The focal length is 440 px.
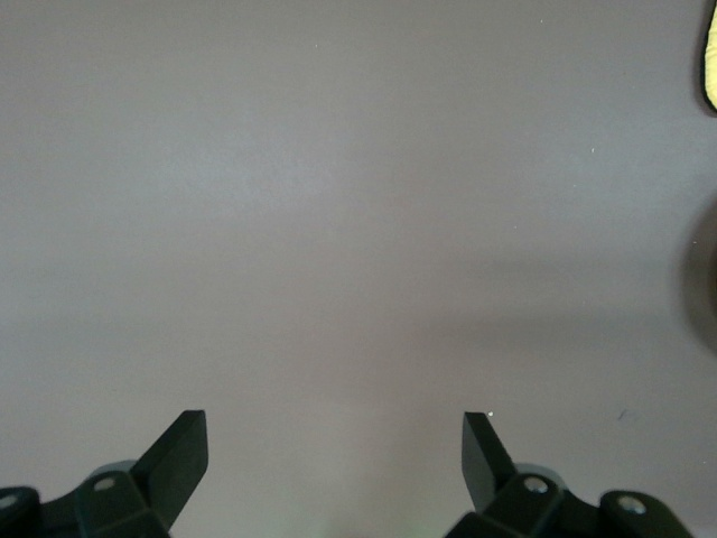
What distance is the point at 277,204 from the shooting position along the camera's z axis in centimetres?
61.2

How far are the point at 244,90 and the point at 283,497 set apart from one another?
611 millimetres

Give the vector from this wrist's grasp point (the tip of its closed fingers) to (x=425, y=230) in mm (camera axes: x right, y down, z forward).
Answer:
(98, -123, 439)

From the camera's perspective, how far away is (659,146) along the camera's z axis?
1.864 feet

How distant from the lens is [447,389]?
63.6 centimetres

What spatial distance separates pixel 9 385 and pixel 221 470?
36.2 cm

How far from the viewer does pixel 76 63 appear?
1.976ft

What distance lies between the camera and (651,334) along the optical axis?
60.5cm

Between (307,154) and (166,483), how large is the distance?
0.528 metres

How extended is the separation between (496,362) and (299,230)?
0.340 meters

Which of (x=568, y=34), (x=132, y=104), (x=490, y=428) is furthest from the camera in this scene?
(x=132, y=104)

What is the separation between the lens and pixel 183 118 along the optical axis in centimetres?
60.4

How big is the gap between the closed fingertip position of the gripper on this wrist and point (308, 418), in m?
0.522

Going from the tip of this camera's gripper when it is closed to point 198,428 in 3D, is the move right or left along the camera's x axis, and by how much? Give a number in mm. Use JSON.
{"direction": "left", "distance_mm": 44}

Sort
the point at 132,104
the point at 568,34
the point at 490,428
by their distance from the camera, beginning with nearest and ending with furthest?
the point at 490,428 → the point at 568,34 → the point at 132,104

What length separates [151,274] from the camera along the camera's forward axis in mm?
640

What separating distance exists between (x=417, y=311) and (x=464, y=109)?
0.282m

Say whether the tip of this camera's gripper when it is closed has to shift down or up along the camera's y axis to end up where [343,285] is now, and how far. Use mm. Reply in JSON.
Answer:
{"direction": "up", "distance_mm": 46}

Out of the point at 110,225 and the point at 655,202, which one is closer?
the point at 655,202

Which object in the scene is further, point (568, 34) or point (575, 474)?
point (575, 474)

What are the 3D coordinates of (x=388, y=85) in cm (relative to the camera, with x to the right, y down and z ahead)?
(3.5, -25.2, 57.9)

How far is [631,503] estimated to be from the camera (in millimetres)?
97

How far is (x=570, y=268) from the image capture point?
0.599 meters

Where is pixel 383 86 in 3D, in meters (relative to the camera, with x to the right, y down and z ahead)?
(0.029, -0.250, 0.579)

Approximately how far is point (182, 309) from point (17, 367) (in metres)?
0.292

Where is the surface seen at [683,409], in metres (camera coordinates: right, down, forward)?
(0.462, 0.195, 0.617)

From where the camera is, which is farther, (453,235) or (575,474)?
(575,474)
